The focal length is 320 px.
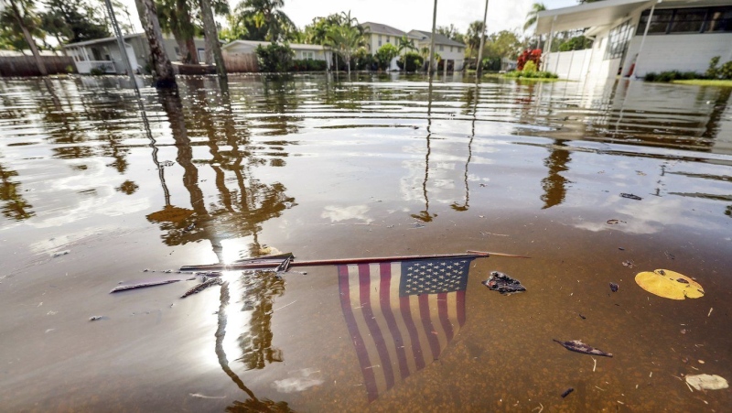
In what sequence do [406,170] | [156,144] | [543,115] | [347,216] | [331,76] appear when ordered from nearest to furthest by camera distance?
[347,216] < [406,170] < [156,144] < [543,115] < [331,76]

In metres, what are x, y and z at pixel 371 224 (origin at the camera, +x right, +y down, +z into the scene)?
(0.05, 0.14, 2.48)

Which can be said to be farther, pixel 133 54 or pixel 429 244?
pixel 133 54

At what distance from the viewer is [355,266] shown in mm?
1960

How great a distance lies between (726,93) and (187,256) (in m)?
18.5

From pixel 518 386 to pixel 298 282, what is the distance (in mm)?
1160

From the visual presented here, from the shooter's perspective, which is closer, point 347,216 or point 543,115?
point 347,216

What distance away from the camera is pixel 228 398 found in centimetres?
120

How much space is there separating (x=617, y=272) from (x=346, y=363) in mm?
1676

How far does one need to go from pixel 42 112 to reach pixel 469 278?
1130cm

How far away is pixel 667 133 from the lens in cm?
550

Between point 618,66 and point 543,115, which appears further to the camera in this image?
point 618,66

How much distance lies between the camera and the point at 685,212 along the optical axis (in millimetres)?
2600

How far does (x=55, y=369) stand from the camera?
4.25 ft

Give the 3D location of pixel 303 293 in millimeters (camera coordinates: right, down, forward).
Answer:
(-337, 468, 1735)

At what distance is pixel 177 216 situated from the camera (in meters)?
2.63

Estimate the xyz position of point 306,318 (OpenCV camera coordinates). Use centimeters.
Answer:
(-29, 54, 157)

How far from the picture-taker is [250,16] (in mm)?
47719

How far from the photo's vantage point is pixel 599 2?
58.9 ft

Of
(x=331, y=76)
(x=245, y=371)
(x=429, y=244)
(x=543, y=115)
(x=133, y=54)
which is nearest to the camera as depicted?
(x=245, y=371)

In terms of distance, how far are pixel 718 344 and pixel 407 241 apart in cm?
154

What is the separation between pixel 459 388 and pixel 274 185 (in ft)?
8.58

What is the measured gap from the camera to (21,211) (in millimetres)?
2699
